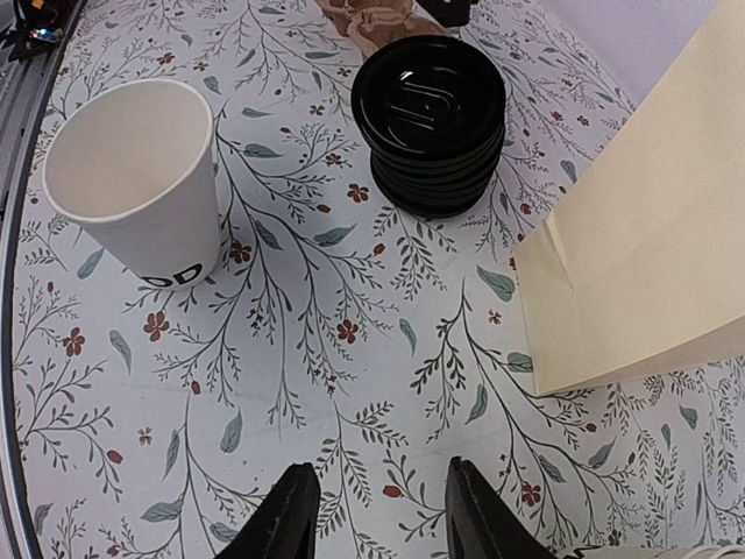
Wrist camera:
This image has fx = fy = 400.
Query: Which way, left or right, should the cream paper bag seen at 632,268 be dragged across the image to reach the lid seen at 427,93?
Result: left
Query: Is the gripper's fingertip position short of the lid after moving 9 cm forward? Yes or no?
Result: Yes.
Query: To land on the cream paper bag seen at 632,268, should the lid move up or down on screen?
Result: down
